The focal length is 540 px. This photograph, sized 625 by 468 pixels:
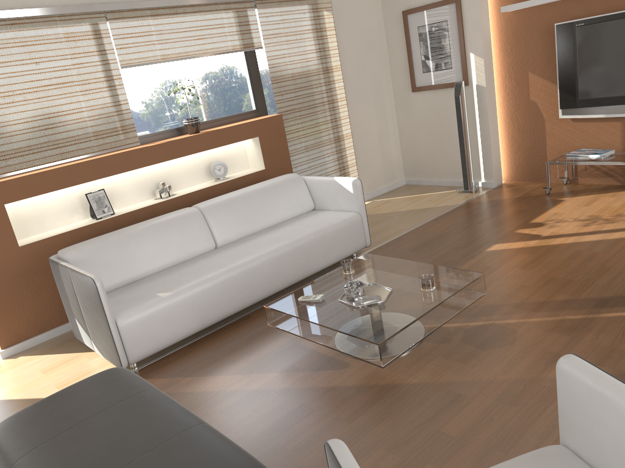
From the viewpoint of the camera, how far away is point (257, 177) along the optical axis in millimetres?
5168

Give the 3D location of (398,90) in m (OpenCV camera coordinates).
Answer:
(1.02, -1.70, 6.39)

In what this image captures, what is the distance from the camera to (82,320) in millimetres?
3523

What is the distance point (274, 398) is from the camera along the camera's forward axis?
276cm

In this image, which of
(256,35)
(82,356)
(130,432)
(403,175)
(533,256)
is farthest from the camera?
(403,175)

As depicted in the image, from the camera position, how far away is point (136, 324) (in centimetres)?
323

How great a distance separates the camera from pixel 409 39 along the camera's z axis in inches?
238

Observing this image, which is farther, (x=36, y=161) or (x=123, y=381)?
(x=36, y=161)

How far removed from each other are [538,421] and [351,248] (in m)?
2.32

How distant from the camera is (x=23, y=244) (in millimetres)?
3921

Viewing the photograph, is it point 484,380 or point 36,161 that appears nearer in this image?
point 484,380

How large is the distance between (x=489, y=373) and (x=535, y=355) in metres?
0.27

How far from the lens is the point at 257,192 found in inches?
178

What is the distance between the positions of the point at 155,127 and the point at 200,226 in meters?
1.24

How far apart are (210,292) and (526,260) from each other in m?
2.22

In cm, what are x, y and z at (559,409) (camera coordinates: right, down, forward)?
(72, 51, 158)

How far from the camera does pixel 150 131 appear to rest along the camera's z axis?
4778 millimetres

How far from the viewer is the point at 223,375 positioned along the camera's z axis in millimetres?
3073

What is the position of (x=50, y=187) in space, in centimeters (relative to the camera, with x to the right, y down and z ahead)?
(-192, -34, 396)

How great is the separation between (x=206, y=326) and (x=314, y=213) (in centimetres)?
156

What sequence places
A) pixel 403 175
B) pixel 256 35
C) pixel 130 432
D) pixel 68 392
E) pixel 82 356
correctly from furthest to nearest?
pixel 403 175
pixel 256 35
pixel 82 356
pixel 68 392
pixel 130 432

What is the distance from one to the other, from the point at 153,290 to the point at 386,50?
422 cm

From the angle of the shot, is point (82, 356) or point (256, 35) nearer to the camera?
point (82, 356)
